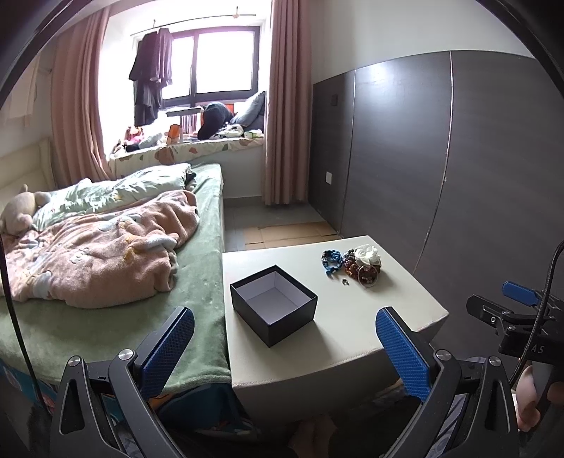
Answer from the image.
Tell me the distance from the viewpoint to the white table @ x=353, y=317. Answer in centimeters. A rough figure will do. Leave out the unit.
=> 37
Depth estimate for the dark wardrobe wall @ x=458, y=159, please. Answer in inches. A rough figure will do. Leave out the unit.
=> 21
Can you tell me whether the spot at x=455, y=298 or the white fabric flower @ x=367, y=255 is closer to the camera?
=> white fabric flower @ x=367, y=255
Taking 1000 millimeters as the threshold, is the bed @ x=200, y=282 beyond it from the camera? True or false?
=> false
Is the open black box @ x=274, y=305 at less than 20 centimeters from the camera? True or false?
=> false
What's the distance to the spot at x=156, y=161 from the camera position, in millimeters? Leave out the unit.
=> 1578
